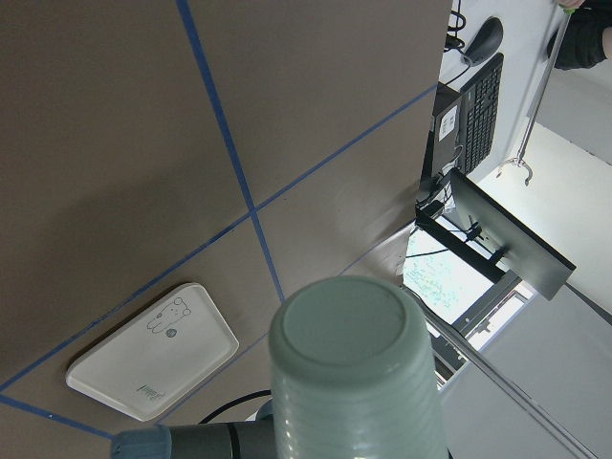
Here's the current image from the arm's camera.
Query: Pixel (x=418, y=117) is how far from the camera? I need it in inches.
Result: roughly 31.3 in
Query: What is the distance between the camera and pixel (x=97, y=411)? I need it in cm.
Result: roughly 71.9 cm
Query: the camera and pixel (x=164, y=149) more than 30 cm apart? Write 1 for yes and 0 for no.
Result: 1
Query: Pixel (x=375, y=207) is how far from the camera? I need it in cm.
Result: roughly 91.8 cm
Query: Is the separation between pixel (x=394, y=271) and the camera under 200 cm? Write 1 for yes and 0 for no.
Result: 1
